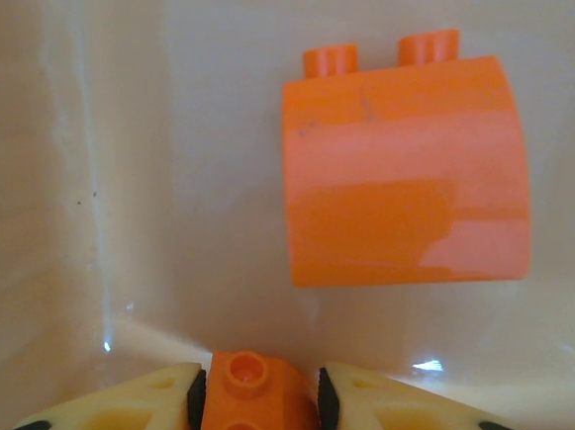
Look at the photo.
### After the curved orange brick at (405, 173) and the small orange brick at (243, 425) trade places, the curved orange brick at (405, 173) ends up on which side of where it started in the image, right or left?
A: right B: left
B

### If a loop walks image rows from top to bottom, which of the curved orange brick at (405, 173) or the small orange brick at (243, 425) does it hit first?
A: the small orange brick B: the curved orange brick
B

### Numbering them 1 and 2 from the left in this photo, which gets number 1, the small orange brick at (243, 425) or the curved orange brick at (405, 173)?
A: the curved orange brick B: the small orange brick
B

